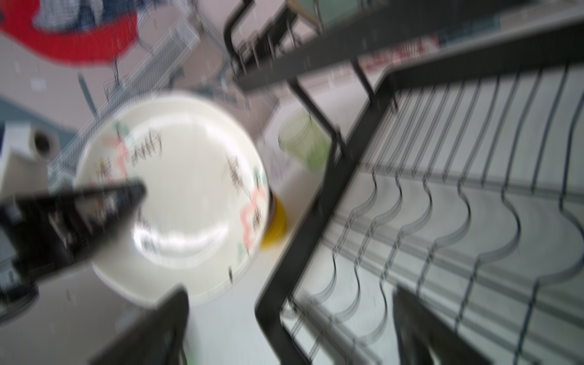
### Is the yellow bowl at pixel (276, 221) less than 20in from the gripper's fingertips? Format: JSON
{"answer": true}

